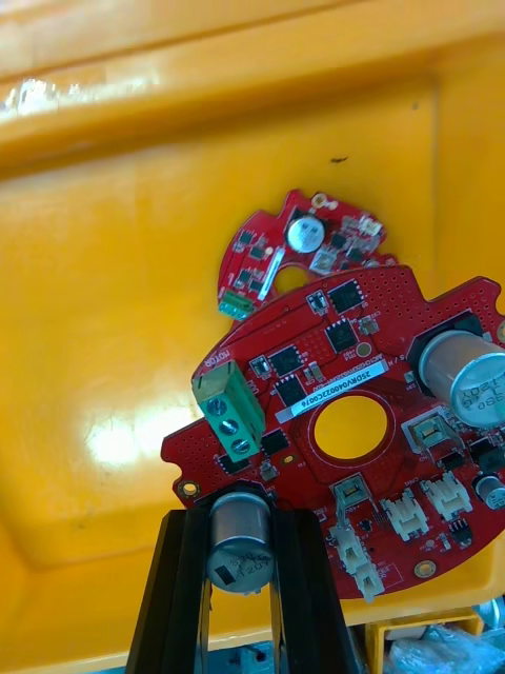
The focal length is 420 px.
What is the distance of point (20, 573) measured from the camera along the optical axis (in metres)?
0.293

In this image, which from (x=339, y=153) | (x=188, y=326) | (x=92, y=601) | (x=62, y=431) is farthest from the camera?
(x=92, y=601)

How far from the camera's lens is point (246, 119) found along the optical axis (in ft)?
0.604

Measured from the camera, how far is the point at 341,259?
205mm

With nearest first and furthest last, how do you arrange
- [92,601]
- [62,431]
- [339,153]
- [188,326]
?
[339,153]
[188,326]
[62,431]
[92,601]

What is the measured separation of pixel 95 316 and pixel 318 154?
0.459 ft

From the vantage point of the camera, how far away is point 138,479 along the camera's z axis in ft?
0.899

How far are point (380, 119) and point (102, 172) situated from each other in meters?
0.130

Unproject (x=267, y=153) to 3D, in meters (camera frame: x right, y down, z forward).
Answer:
(0.012, -0.080, 0.191)

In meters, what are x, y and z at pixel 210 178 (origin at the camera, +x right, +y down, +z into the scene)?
(-0.015, -0.070, 0.194)

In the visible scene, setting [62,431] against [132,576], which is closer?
[62,431]

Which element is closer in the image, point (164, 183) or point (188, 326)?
point (164, 183)

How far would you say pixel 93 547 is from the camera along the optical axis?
29.9 centimetres

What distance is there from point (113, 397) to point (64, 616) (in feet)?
0.523

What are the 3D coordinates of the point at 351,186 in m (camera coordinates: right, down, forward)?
(0.053, -0.068, 0.200)

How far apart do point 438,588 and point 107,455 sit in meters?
0.219

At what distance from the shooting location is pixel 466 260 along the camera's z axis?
198 millimetres

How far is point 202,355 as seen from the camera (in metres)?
0.235

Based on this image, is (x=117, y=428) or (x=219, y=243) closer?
(x=219, y=243)

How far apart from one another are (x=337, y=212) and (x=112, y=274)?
0.382ft

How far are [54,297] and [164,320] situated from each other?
0.058m

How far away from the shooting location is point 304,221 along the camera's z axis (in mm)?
183

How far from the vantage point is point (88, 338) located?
227mm
